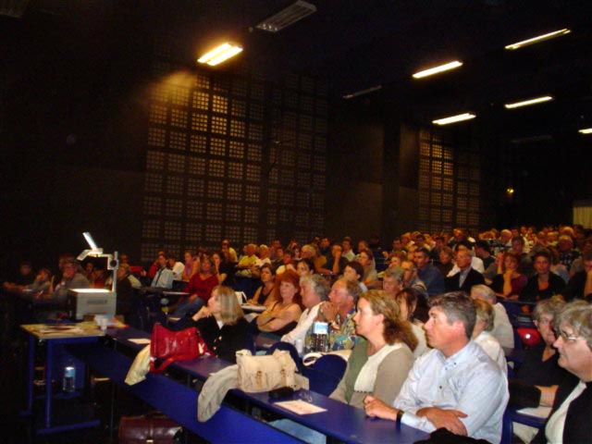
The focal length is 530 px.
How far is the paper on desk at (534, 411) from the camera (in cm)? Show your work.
Endpoints: (518, 410), (549, 414)
Real size: about 17.6 cm
Apparent size = sqrt((549 - 518)^2 + (414 - 410)^2) = 31 px
Distance from the camera = focal length * real size / apparent size = 530 * 17.6 / 31 = 300.9 cm
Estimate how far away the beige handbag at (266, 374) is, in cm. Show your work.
Endpoints: (237, 370), (296, 370)
Real size: about 31.8 cm
Apparent size = 296 - 237 = 59 px
Distance from the camera = focal length * real size / apparent size = 530 * 31.8 / 59 = 285.7 cm
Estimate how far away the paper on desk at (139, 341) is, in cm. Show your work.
Endpoints: (128, 340), (150, 340)
Real size: about 18.8 cm
Apparent size = 150 - 128 = 22 px
Distance from the camera = focal length * real size / apparent size = 530 * 18.8 / 22 = 452.9 cm
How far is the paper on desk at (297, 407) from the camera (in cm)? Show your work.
Endpoints: (274, 403), (326, 410)
Real size: about 25.8 cm
Apparent size = sqrt((326 - 274)^2 + (410 - 403)^2) = 52 px
Distance from the camera = focal length * real size / apparent size = 530 * 25.8 / 52 = 263.0 cm
